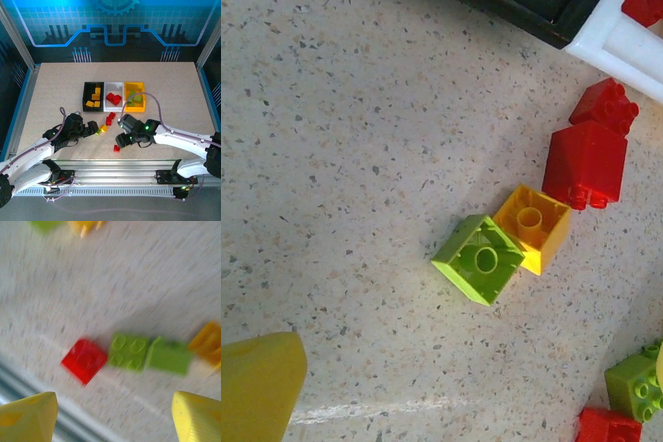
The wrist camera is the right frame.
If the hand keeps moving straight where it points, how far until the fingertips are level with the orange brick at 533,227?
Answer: About 3.8 inches.
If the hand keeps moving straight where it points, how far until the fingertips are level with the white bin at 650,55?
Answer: About 6.4 inches.
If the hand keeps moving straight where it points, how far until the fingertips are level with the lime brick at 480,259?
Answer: About 3.2 inches.
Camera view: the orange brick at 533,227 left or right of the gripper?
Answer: Right.
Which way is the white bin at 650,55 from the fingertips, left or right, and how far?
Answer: Right 3.9 inches.
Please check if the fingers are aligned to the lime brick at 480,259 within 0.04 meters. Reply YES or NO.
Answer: YES.
